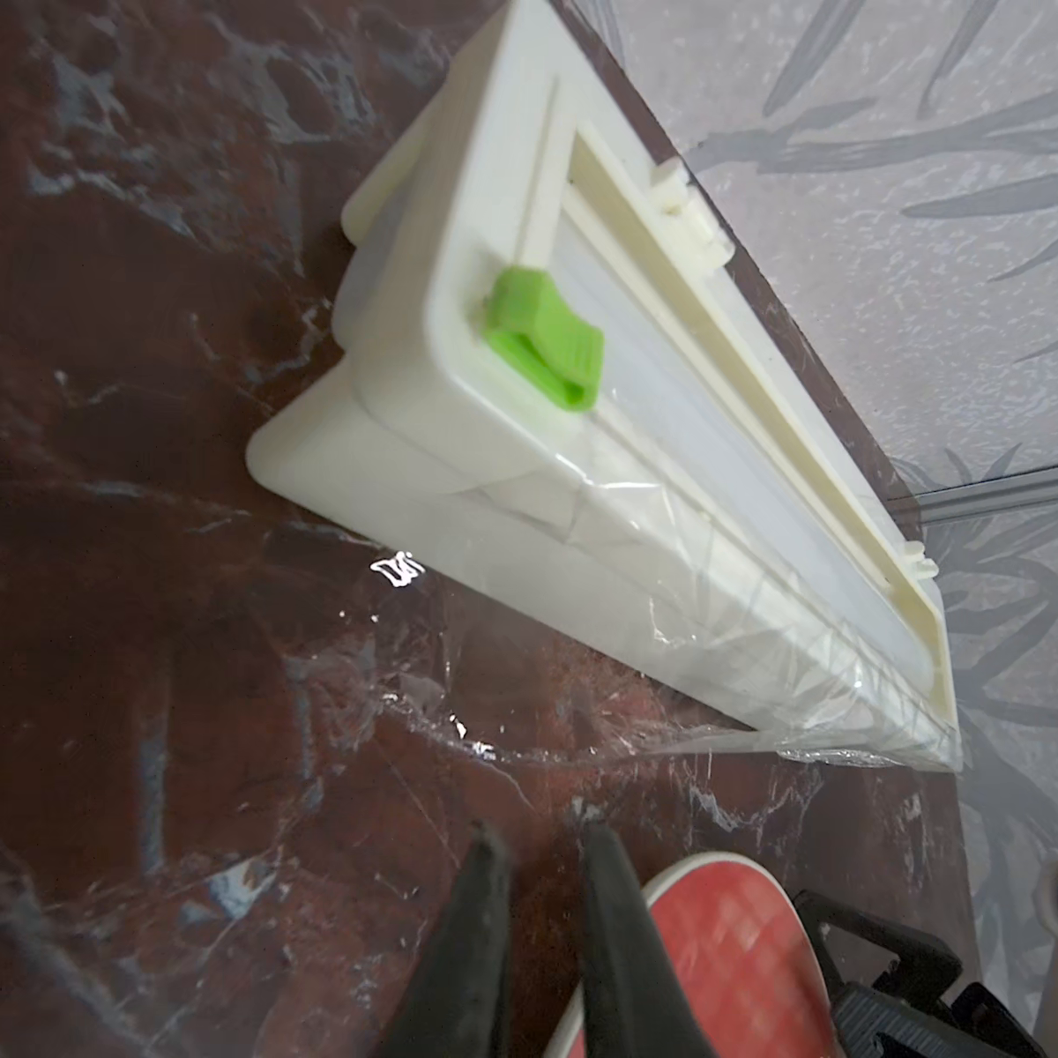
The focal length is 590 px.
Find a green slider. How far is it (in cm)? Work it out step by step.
Location: (540, 336)
Opposite edges: (494, 285), (597, 388)
Size in the image = sqrt((597 - 494)^2 + (388 - 285)^2) = 146 px
True size: about 2.1 cm
Distance from the camera = focal length * true size / size in the image = 590 * 2.1 / 146 = 8.5 cm
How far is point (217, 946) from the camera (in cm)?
11.7
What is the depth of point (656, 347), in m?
0.149
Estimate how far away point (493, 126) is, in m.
0.103
